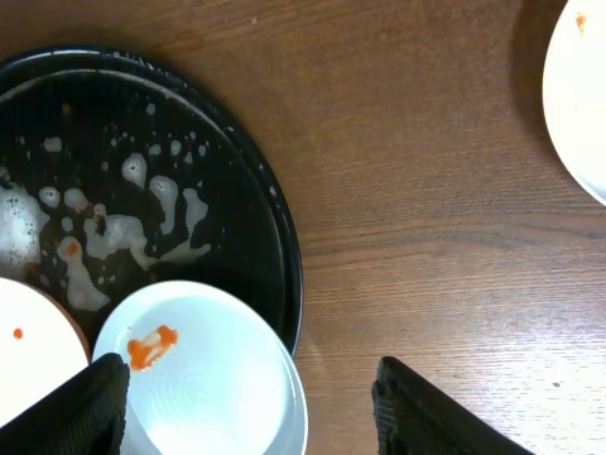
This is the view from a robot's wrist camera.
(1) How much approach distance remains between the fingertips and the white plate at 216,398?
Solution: 17.2 cm.
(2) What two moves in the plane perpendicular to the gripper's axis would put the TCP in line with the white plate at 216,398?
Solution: Left by 2.6 cm, down by 19.3 cm.
